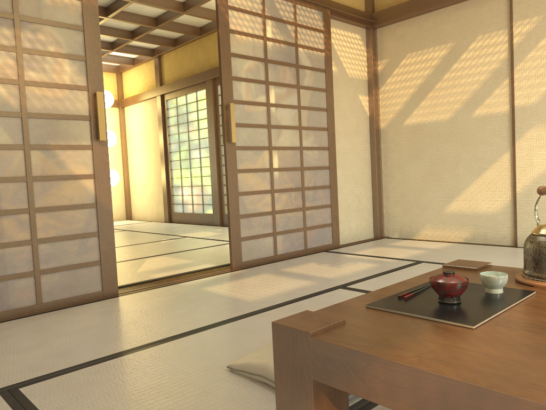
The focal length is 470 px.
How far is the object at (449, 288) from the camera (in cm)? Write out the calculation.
Edge pixels: (430, 282), (468, 282)
Physical size: about 10.4 cm
Apparent size = 468 - 430 = 38 px
Distance from the camera = focal length * physical size / apparent size = 470 * 10.4 / 38 = 128.6 cm
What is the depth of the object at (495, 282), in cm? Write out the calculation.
Edge pixels: (480, 279), (508, 279)
Physical size: about 8.0 cm
Apparent size = 508 - 480 = 28 px
Distance from the camera = focal length * physical size / apparent size = 470 * 8.0 / 28 = 134.3 cm
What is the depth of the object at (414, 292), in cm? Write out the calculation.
Edge pixels: (397, 297), (430, 286)
Physical size: about 10.6 cm
Apparent size = sqrt((430 - 397)^2 + (297 - 286)^2) = 35 px
Distance from the camera = focal length * physical size / apparent size = 470 * 10.6 / 35 = 142.3 cm
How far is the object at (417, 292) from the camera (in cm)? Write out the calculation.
Edge pixels: (403, 298), (430, 286)
Physical size: about 8.8 cm
Apparent size = sqrt((430 - 403)^2 + (298 - 286)^2) = 30 px
Distance from the camera = focal length * physical size / apparent size = 470 * 8.8 / 30 = 137.9 cm
